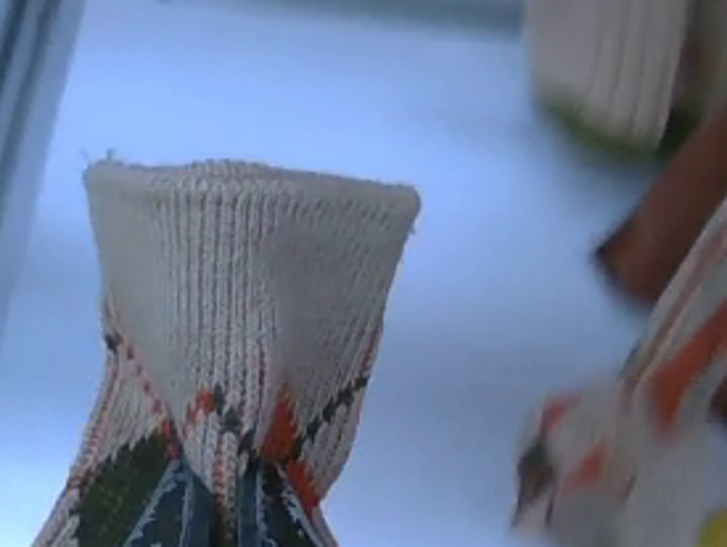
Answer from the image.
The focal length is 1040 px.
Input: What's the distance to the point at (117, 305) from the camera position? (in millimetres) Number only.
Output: 153
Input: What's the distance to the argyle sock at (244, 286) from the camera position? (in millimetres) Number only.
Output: 135
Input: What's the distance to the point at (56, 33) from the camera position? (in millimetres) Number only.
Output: 551
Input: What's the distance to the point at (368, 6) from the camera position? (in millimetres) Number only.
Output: 576
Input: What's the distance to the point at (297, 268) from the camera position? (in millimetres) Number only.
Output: 138
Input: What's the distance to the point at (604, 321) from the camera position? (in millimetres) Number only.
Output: 489
